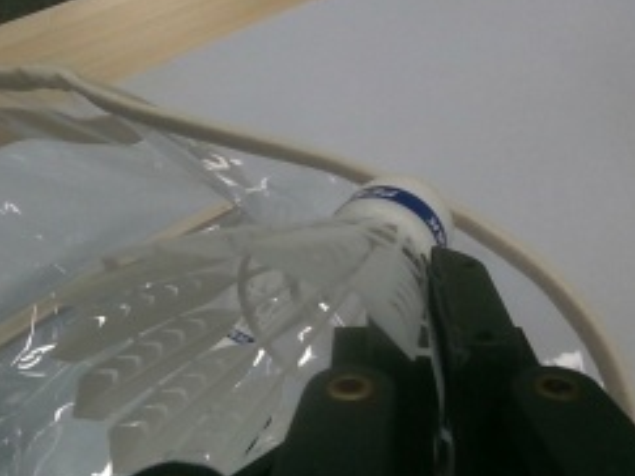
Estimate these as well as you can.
Which one's further back, point (x=610, y=296) or point (x=597, y=17)? Answer: point (x=597, y=17)
Estimate how far from the lens point (x=218, y=200) is. Use inches. Round it. Write numbers in words. Answer: fifteen inches
What's the depth to point (x=445, y=145) in inches? Round it. Write numbers in words. Answer: seventeen inches
